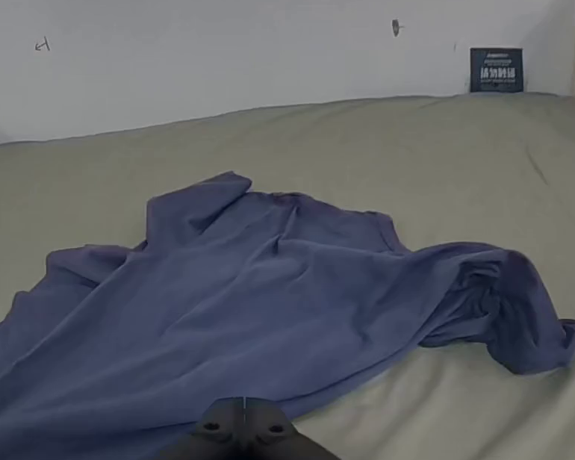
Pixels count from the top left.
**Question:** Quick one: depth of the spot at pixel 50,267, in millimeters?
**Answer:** 476mm

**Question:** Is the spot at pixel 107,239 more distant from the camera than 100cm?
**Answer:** no

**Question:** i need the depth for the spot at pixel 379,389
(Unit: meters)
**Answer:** 0.325m

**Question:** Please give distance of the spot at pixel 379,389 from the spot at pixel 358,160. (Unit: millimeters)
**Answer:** 450mm

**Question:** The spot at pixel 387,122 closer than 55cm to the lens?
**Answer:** no

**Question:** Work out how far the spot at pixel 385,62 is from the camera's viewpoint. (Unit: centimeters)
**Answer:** 107.8cm

